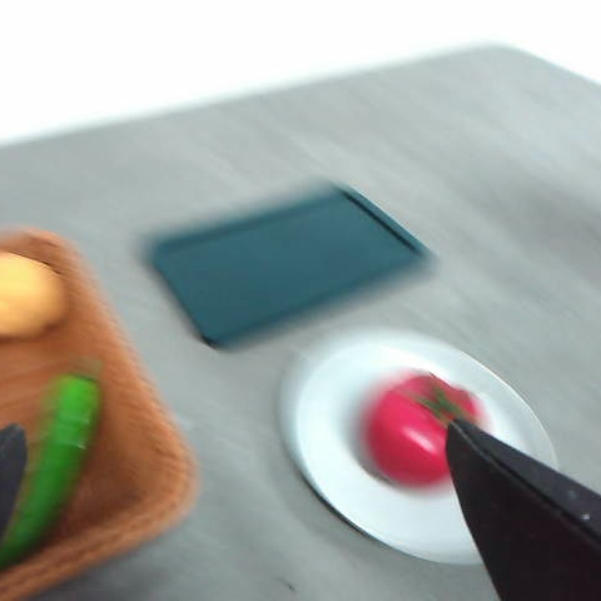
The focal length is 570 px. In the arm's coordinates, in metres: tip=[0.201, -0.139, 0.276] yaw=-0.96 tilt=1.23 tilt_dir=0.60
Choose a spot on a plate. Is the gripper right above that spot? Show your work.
Plate: pixel (329, 415)
Going straight down, the gripper lands: below the image
Offset right in the image ≈ 0.075 m
Offset up in the image ≈ 0.204 m
Image right, in the arm's axes = (cos(yaw), sin(yaw)) = (cos(-0.96), sin(-0.96)) = (0.574, -0.819)
Image up, in the arm's axes = (-sin(yaw), cos(yaw)) = (0.819, 0.574)
Move = offset right × image right + offset up × image up = 0.075 × (0.574, -0.819) + 0.204 × (0.819, 0.574) = (0.210, 0.056) m
Target = tip + move = (0.201, -0.139) + (0.210, 0.056) = (0.411, -0.083) m
Distance to move = √(0.210² + 0.056²) = 0.217 m
Lined up (within 0.02 m)? 0.217 ≥ 0.02, so no
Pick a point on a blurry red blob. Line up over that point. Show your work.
Blurry red blob: pixel (411, 430)
Going straight down, the gripper lands: below the image
Offset right in the image ≈ 0.112 m
Offset up in the image ≈ 0.150 m
Image right, in the arm's axes = (cos(yaw), sin(yaw)) = (cos(-0.96), sin(-0.96)) = (0.574, -0.819)
Image up, in the arm's axes = (-sin(yaw), cos(yaw)) = (0.819, 0.574)
Move = offset right × image right + offset up × image up = 0.112 × (0.574, -0.819) + 0.150 × (0.819, 0.574) = (0.187, -0.006) m
Target = tip + move = (0.201, -0.139) + (0.187, -0.006) = (0.388, -0.145) m
Distance to move = √(0.187² + (-0.006)²) = 0.187 m
Lined up to begin with (within 0.02 m)? 0.187 ≥ 0.02, so no
